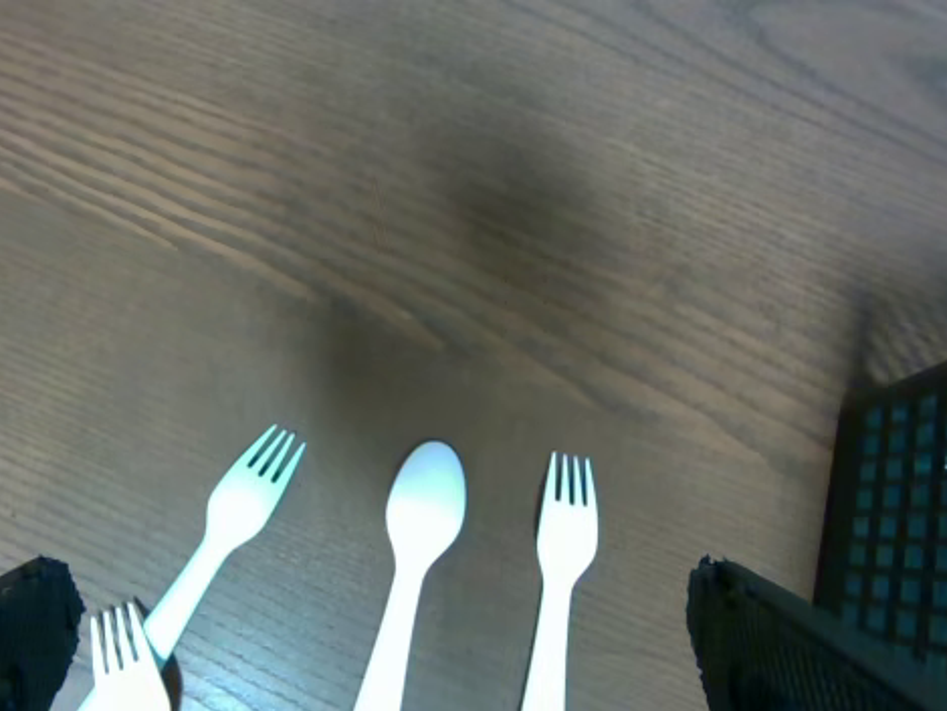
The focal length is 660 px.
How far left or right, up or down, and forward or back must the fingertips move to reach the fork near (x=126, y=683)? -> 100 millimeters to the left, 158 millimeters down and 108 millimeters forward
If the gripper were to line up with the white spoon, would it shift left or right? -> right
Depth reading at the white spoon? -> around 285 millimeters
